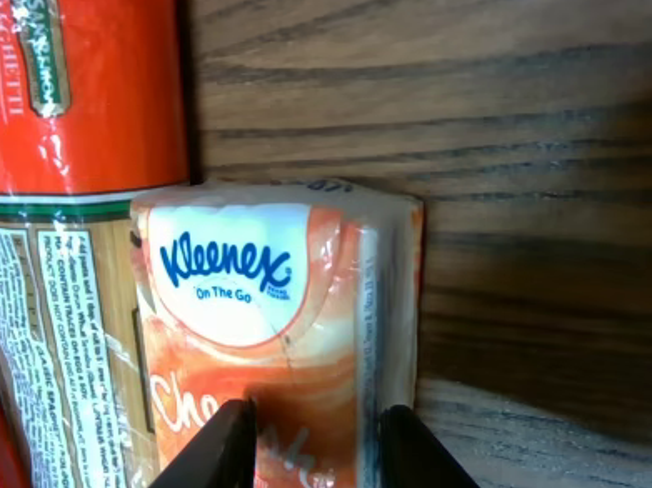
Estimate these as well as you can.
How far from the camera would you say the spot at (139, 217) is? [mm] Just the number.
Answer:
97
What's the range from the camera to the spot at (452, 293)? [mm] Just the number.
Answer:
103
Please report the distance between the lens and the spot at (409, 248). [mm] Just the number.
Answer:
97
What's the depth to the spot at (472, 129)? [mm] Just the number.
Answer:
94
Compute the depth of the spot at (647, 224) in camera coordinates. [mm] Just the number.
Answer:
84
